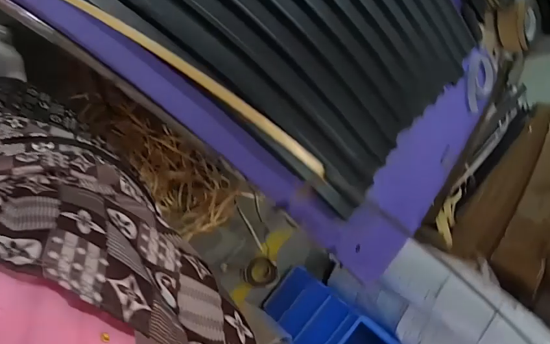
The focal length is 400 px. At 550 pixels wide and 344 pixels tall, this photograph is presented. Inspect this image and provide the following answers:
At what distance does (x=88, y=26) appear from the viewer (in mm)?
418

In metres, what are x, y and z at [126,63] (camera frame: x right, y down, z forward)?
(-0.172, -0.136, 0.451)

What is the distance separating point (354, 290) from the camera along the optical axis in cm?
159.3

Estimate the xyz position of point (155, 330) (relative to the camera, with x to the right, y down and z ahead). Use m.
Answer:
(-0.047, 0.065, 0.150)

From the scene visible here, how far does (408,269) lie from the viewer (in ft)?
4.63

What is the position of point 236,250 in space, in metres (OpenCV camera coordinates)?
(-0.135, 0.277, 1.406)

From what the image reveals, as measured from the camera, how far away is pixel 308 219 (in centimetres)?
62.6

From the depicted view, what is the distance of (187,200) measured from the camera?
1239 mm

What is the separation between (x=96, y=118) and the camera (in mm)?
1050

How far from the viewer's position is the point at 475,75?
30.04 inches

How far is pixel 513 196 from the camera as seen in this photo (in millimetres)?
1476

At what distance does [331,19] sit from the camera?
56.4 centimetres
